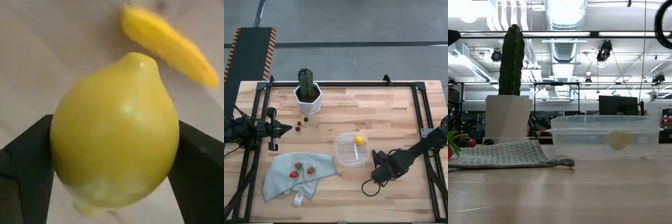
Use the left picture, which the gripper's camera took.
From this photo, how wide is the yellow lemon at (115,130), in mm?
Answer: Approximately 44 millimeters.
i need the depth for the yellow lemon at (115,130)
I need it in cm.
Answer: Approximately 7.3 centimeters.
